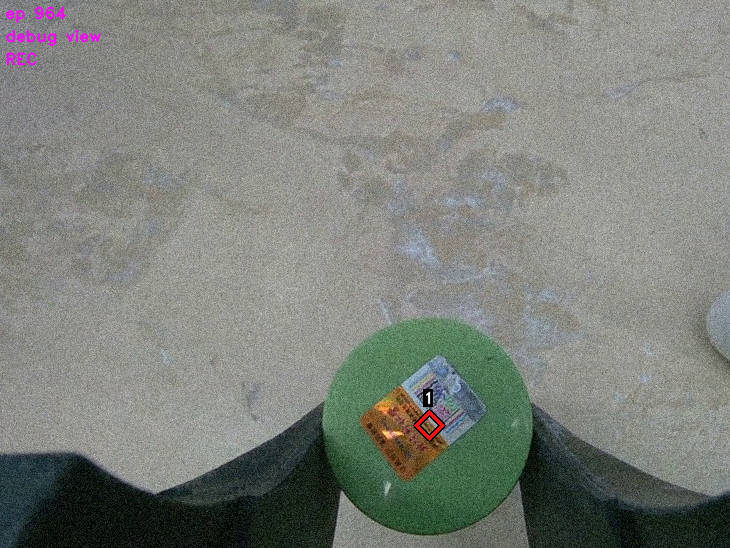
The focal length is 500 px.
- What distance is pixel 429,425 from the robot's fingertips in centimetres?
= 3
